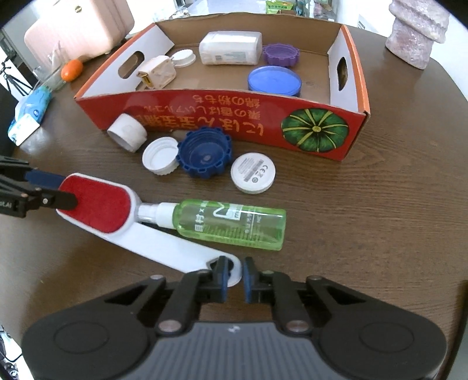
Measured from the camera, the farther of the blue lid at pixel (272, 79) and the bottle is the blue lid.
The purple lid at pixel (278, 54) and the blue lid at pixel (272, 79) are 6.3 cm apart.
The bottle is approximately 3.1 cm in width.
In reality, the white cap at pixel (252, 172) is 4.0 cm wide.
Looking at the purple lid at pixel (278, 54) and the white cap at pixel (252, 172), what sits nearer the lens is the white cap.
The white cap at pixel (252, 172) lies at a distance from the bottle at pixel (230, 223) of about 6.0 cm.
